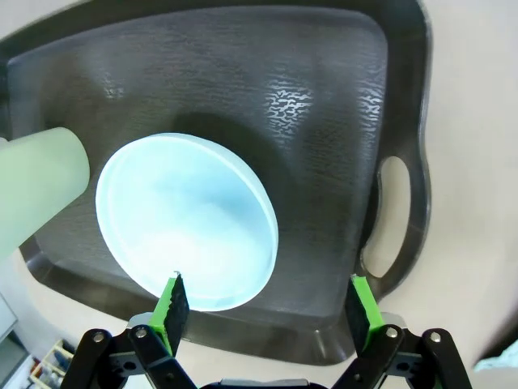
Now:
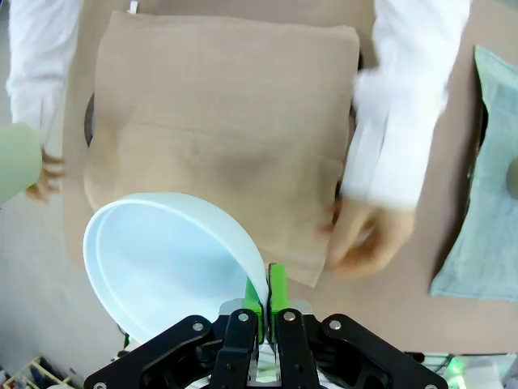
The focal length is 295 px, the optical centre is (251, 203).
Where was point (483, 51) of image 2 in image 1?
out of view
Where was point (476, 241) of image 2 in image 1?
out of view
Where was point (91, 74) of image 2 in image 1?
out of view
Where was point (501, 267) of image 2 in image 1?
out of view
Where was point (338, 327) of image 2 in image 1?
on the gripper
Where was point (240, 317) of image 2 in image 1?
on the gripper
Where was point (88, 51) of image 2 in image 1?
out of view
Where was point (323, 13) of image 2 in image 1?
out of view
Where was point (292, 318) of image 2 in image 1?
on the gripper
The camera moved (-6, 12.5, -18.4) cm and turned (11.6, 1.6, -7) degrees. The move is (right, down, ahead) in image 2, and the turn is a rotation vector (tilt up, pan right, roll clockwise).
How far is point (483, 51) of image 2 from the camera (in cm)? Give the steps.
Match in image 1: out of view, so can't triangulate
Estimated depth ≈ 26.6 cm
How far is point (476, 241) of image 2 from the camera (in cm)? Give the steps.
Match in image 1: out of view, so can't triangulate
Estimated depth ≈ 32.7 cm
